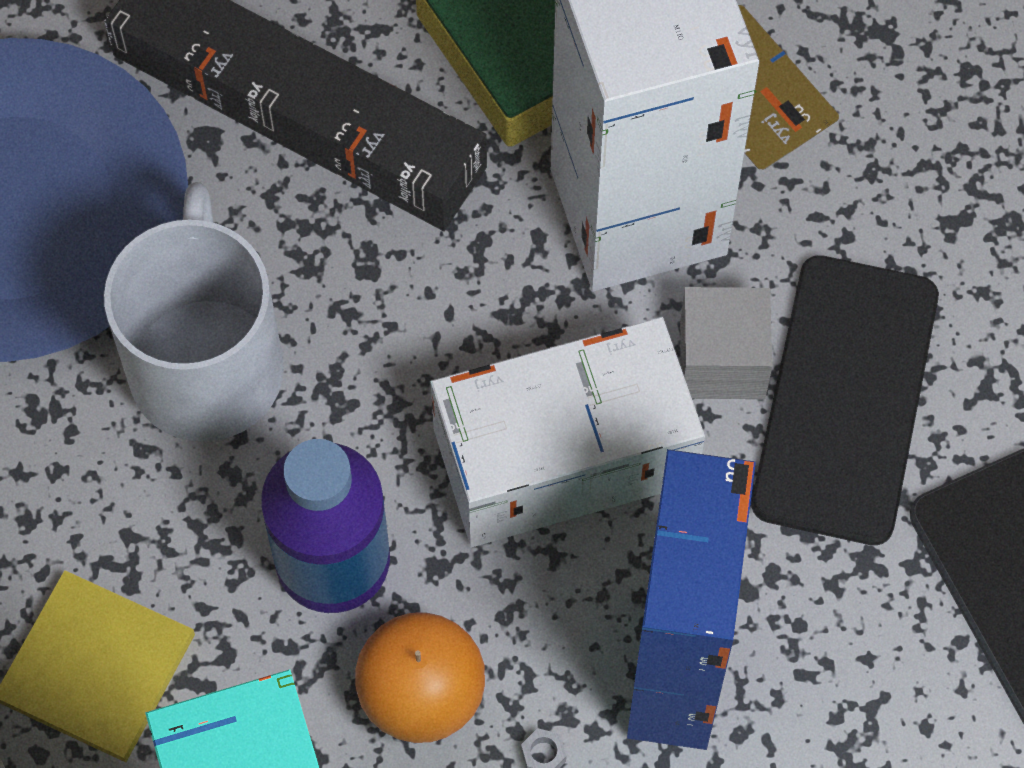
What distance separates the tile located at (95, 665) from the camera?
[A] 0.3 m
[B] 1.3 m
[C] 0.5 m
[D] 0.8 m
B
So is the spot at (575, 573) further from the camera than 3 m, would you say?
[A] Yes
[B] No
B
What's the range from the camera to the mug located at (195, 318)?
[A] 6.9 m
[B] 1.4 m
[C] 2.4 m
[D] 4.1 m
B
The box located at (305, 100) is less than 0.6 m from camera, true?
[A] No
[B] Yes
A
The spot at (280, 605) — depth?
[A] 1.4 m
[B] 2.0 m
A
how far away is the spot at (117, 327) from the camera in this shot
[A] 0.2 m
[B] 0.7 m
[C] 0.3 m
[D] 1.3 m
D
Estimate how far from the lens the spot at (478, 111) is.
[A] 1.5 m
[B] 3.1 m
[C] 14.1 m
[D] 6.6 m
A
